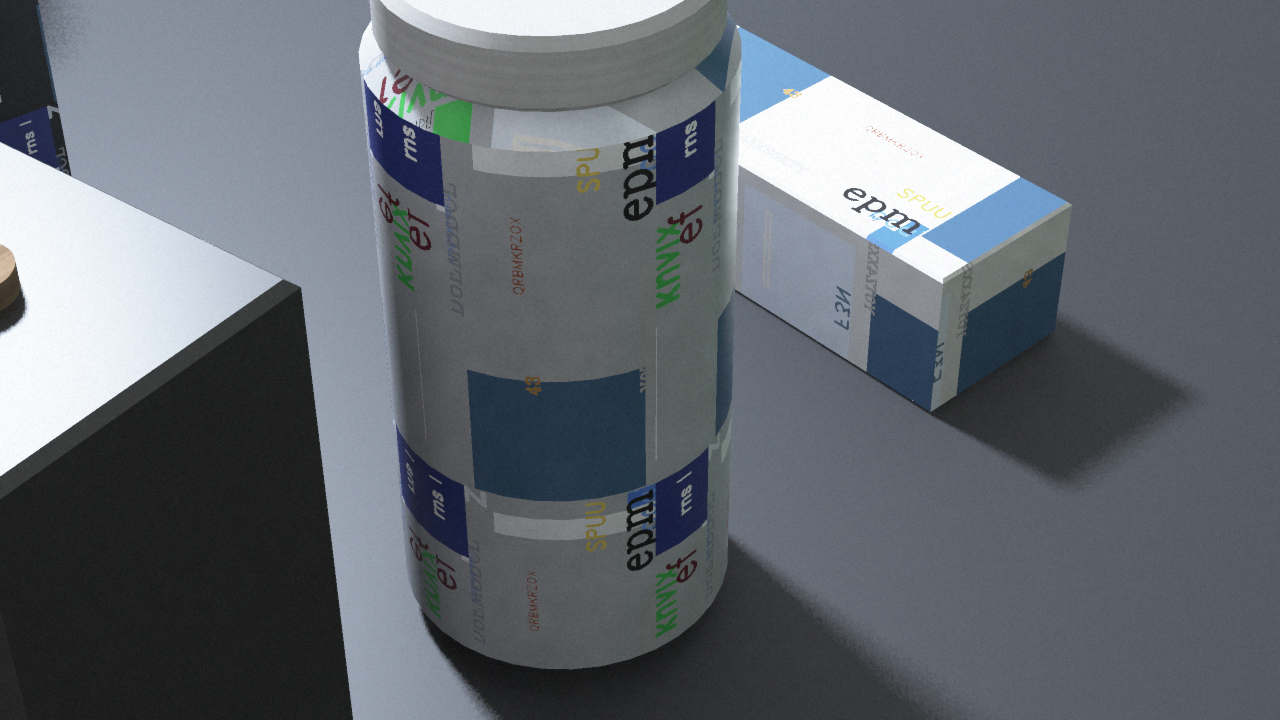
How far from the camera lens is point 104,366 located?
1.192 ft

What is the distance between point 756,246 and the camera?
1.858 feet

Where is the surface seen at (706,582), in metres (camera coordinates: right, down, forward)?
(0.014, 0.047, 0.479)

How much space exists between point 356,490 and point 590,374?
0.387 ft

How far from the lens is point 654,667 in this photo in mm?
480

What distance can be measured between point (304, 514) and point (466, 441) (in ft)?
0.136

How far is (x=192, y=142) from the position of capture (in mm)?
637

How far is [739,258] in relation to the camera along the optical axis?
0.574m

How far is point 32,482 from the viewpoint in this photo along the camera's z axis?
34.6 cm

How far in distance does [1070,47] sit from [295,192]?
23.3cm

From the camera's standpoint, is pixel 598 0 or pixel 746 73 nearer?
pixel 598 0

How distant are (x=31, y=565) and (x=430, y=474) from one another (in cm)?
11.2

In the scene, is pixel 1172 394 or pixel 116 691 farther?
pixel 1172 394

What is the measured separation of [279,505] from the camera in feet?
1.317

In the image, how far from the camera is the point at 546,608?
460 millimetres

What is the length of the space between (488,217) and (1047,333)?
8.20 inches

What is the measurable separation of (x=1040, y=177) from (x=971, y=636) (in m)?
0.178

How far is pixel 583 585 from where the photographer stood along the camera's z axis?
457 millimetres

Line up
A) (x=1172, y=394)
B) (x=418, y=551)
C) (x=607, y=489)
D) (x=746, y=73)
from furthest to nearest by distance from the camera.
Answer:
(x=746, y=73), (x=1172, y=394), (x=418, y=551), (x=607, y=489)

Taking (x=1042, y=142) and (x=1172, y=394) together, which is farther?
(x=1042, y=142)

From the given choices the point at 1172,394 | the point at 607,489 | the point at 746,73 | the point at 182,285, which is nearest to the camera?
the point at 182,285

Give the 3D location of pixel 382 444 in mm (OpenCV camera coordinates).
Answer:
(-60, 20, 536)

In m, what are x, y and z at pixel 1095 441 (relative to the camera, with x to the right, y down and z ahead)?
(0.107, 0.019, 0.536)
